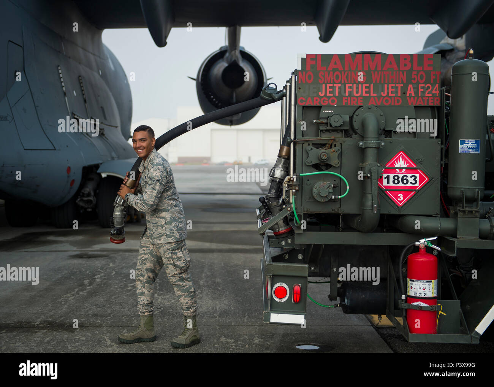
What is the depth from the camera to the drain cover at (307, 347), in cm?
412.9
